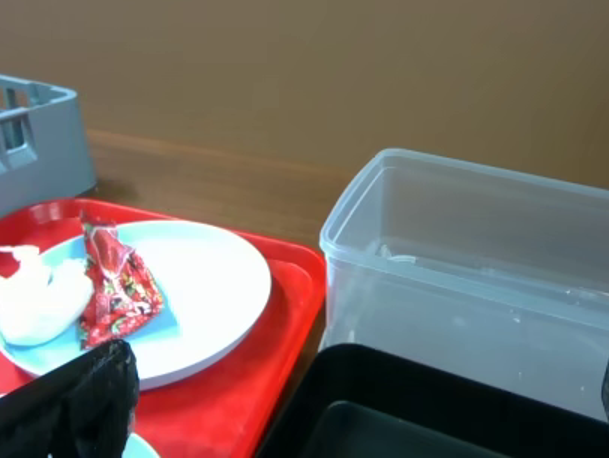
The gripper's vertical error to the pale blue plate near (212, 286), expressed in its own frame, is 15.8 cm down.
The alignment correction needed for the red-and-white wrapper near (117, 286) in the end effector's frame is 18.5 cm left and 14.1 cm down.
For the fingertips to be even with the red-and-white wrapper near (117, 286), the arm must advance 21.7 cm.
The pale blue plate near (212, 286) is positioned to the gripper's left.
